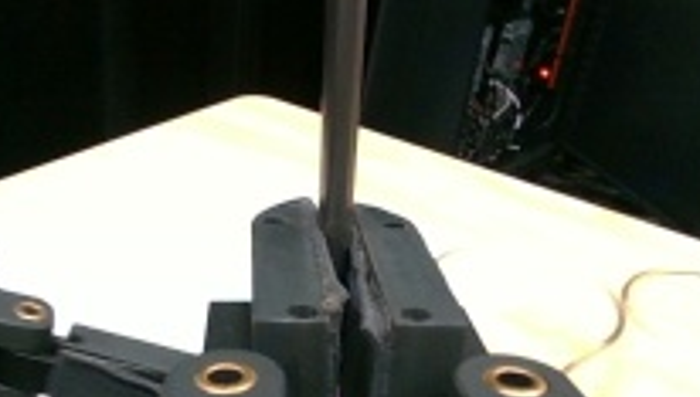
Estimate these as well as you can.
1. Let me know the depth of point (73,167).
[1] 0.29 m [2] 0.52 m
[2]
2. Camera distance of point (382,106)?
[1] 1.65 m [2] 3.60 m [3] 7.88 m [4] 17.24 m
[1]
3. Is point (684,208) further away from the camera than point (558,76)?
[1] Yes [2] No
[2]
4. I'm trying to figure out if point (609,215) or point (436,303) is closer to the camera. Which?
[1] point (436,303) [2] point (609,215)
[1]
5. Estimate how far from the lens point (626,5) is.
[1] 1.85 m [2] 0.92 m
[1]
